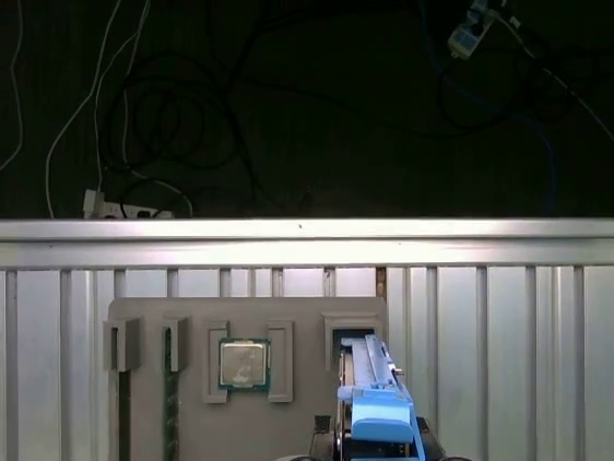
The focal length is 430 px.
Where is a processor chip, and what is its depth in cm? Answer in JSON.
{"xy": [241, 363], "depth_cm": 31.1}
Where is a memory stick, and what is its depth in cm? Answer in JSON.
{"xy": [169, 404], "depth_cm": 30.4}
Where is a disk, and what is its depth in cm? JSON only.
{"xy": [367, 377], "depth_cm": 17.9}
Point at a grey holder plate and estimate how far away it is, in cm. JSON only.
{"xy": [306, 421], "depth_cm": 32.5}
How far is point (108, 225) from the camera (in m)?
0.326
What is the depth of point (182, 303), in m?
0.321
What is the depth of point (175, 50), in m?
1.150
